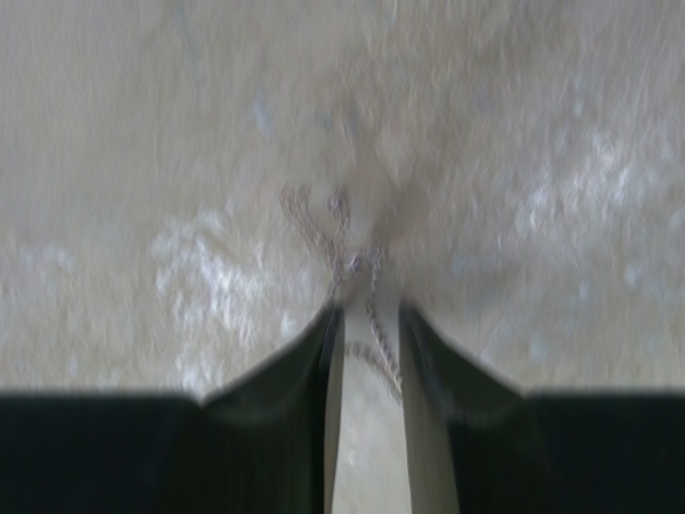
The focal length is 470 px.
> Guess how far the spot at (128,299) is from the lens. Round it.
17 cm
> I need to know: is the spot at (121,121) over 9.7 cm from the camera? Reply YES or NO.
YES
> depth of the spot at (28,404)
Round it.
4 cm
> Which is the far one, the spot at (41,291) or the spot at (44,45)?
the spot at (41,291)
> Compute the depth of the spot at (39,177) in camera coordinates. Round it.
16 cm
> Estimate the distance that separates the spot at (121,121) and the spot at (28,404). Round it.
13 cm
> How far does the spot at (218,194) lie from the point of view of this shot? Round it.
15 cm
